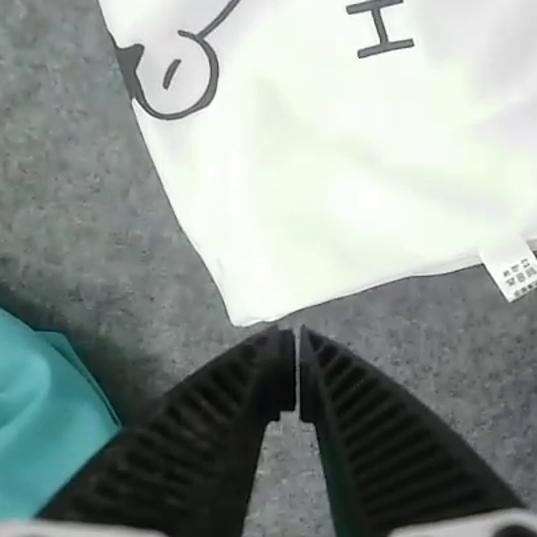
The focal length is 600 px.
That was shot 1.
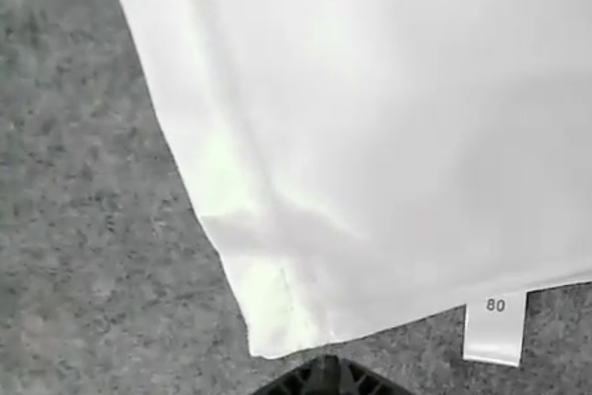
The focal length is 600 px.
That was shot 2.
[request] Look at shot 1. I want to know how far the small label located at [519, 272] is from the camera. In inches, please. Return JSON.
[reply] {"result_in": 7.2}
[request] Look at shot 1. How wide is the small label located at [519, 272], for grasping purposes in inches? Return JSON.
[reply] {"result_in": 0.6}
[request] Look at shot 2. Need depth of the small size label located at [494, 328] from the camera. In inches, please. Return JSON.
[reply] {"result_in": 6.2}
